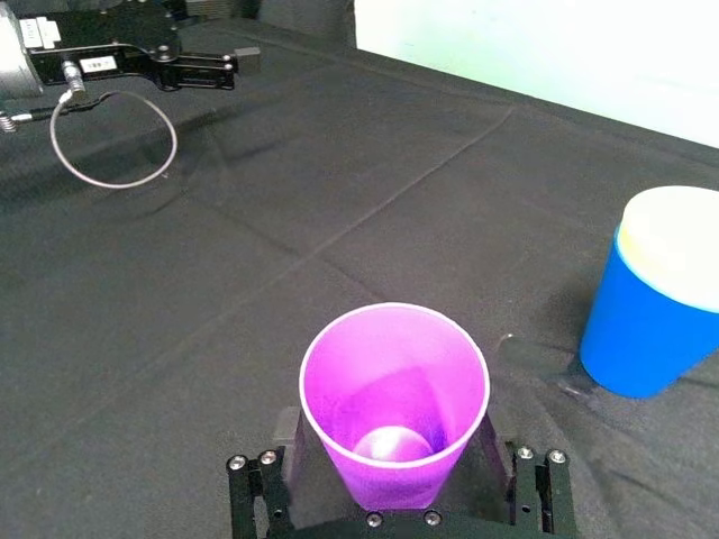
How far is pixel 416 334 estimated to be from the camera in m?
0.176

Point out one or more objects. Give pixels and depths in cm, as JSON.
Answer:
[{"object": "small purple tapered plastic cup", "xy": [393, 387], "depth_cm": 20.1}]

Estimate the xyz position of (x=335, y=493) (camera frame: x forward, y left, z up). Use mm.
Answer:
(201, 13, -99)

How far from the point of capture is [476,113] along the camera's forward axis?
464mm

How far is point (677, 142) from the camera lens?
1.325ft

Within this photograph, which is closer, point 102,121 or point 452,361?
point 452,361

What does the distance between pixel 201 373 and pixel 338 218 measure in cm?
15.8

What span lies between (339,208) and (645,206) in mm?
221

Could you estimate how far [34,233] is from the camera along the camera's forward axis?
350mm

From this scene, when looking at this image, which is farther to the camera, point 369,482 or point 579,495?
point 579,495

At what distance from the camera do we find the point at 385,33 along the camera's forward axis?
2.977 feet

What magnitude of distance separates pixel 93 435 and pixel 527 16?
0.793 m

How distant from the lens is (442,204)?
354 mm

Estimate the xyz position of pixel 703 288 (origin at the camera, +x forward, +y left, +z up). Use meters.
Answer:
(0.161, -0.125, -0.004)

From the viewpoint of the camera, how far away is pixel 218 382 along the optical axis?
245 mm

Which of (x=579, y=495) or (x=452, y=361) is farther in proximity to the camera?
(x=579, y=495)

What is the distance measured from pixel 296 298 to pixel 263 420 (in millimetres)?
86

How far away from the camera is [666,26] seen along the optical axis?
0.582 meters
